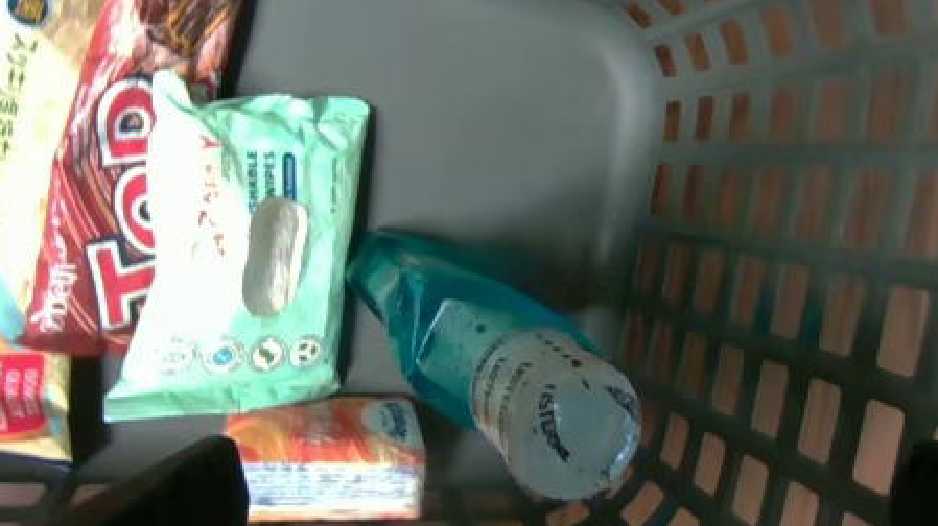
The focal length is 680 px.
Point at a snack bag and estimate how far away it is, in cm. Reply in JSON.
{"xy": [258, 155], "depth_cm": 25.5}
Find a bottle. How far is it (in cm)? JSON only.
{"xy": [504, 366], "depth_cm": 15.9}
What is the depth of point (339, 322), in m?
0.280
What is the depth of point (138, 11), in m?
0.233
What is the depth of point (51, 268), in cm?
23.1
